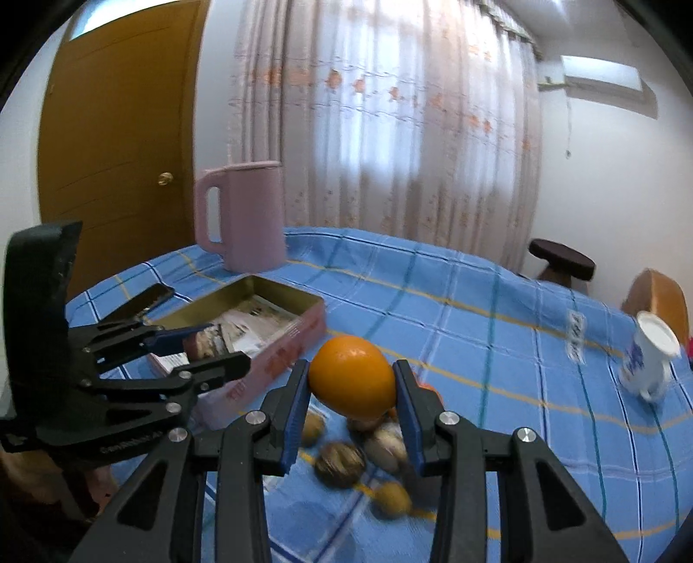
nearer the camera? point (522, 160) or point (346, 359)
point (346, 359)
What distance separates the orange near (352, 380) from the camera (millimetres)?
99 mm
Find the depth of point (163, 224). Answer in millimetres.
912 mm
Can you tell if point (343, 182) is closer to the camera than point (370, 396)?
no
